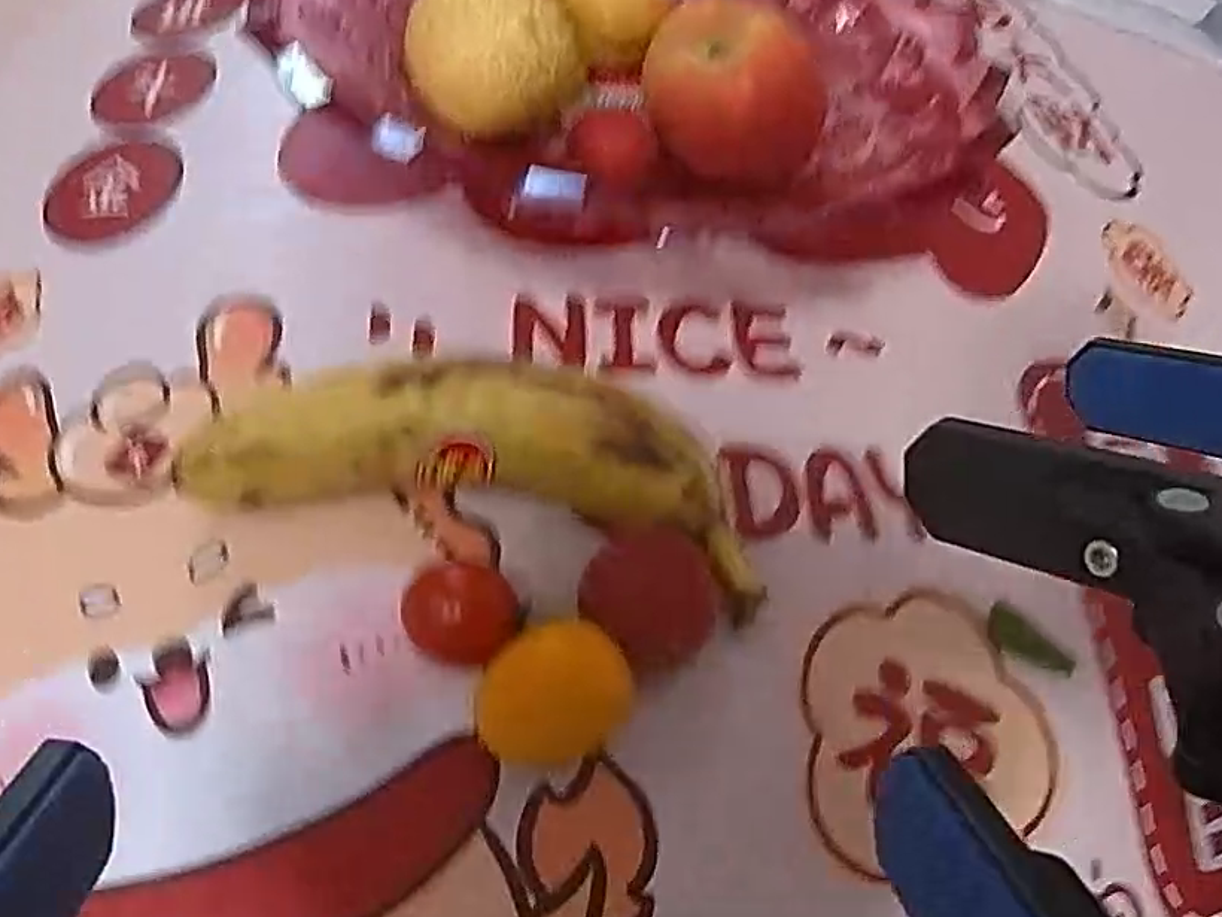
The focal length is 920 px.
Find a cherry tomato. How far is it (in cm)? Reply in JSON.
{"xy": [461, 613], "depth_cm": 20.5}
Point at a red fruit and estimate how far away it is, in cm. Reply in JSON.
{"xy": [647, 595], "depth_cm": 20.5}
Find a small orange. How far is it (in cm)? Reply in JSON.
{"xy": [555, 692], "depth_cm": 19.2}
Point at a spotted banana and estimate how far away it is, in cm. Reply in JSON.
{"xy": [458, 439], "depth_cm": 22.1}
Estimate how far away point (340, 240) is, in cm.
29.2
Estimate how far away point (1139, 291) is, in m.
0.306
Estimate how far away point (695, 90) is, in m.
0.271
